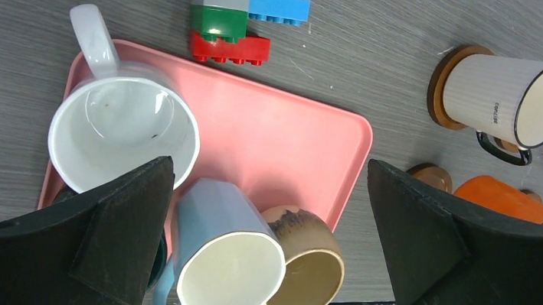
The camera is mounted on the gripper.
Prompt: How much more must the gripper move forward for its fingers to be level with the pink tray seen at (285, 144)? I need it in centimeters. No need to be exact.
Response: Approx. 13 centimeters.

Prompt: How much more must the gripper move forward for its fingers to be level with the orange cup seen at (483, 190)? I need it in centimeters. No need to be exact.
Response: Approx. 9 centimeters.

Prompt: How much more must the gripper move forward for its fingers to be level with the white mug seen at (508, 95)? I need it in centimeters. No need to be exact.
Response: Approx. 15 centimeters.

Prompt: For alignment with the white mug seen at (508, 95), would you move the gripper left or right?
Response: Right.

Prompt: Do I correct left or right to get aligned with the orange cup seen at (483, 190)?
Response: Right.

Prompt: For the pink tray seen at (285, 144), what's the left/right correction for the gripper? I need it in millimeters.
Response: 14 millimeters right.

